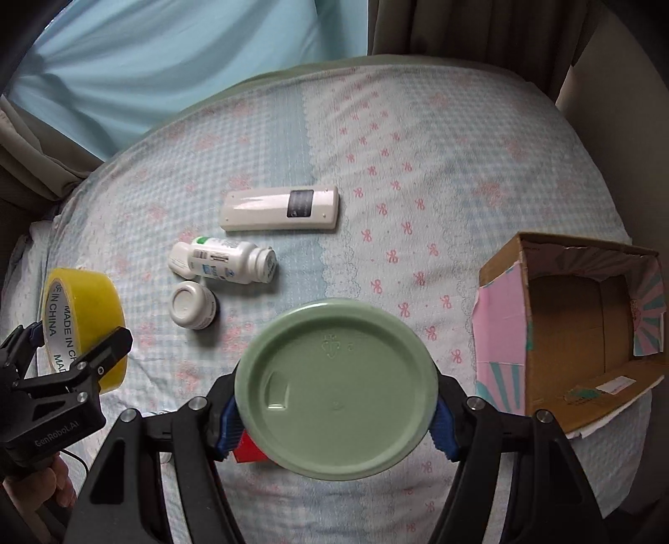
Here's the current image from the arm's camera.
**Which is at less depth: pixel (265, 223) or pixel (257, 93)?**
pixel (265, 223)

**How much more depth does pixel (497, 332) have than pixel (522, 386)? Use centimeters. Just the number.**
4.9

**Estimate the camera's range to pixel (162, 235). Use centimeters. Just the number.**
34.5

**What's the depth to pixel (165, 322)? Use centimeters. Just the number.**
30.8

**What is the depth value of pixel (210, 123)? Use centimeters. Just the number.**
39.6

